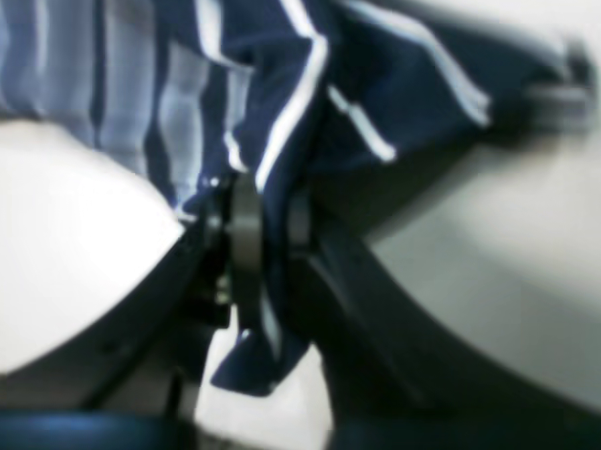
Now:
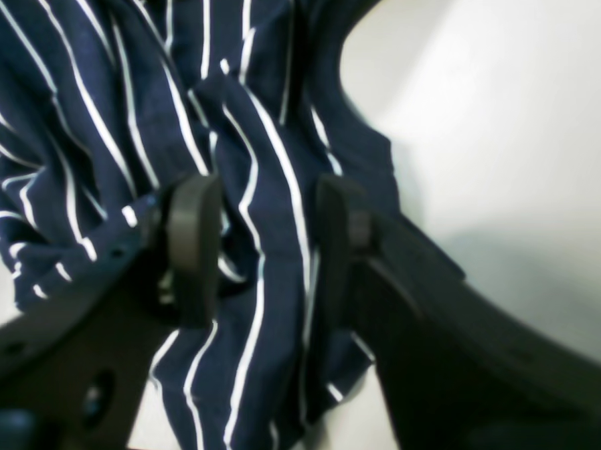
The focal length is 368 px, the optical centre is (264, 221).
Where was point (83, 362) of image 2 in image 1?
on the gripper
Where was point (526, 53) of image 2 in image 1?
out of view
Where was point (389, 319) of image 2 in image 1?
on the gripper
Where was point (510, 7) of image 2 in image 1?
out of view
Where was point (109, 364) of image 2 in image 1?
on the gripper
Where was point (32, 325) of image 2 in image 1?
on the gripper
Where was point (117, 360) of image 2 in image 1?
on the gripper
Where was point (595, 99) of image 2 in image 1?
out of view
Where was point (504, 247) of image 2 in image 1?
out of view
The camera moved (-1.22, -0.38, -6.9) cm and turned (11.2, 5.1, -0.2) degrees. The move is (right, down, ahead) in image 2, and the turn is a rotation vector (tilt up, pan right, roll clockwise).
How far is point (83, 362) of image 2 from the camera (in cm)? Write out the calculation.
Same point in image 1: it moves with the camera, so can't triangulate
Depth ≈ 6.4 cm
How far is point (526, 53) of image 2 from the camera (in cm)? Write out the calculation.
Same point in image 1: out of view, so can't triangulate
Depth ≈ 19.1 cm
